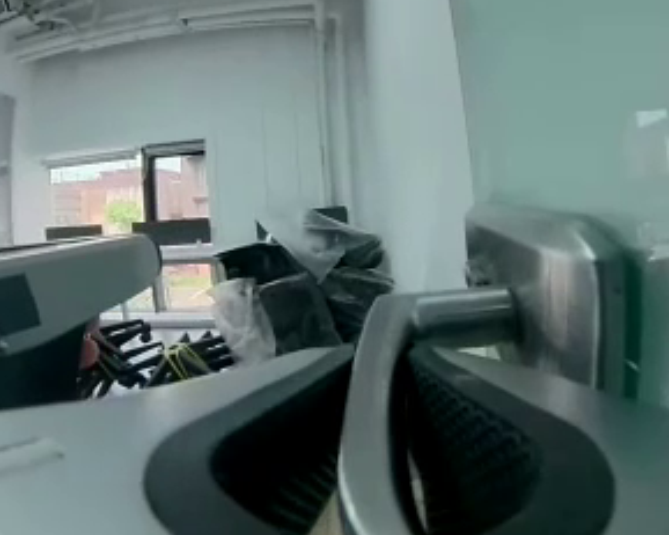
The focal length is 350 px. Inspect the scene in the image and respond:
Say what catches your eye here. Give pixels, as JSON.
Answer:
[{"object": "curved lever", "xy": [362, 450]}]

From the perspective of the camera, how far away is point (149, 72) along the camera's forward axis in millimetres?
3058

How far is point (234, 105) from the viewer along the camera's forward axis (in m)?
3.114

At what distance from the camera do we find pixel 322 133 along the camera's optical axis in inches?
120.87

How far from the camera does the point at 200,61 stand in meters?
3.025

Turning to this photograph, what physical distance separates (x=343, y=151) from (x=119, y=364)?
236.9 cm

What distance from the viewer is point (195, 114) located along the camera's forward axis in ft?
10.319

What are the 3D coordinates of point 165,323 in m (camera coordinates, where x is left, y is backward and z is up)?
(1.616, -3.387, -0.571)

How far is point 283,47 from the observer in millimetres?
2973

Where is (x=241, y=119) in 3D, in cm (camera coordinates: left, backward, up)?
(92.5, -314.2, 136.9)

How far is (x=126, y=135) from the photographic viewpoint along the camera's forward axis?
3205 millimetres

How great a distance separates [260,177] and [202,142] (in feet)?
2.216

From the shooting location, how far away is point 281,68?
9.917ft
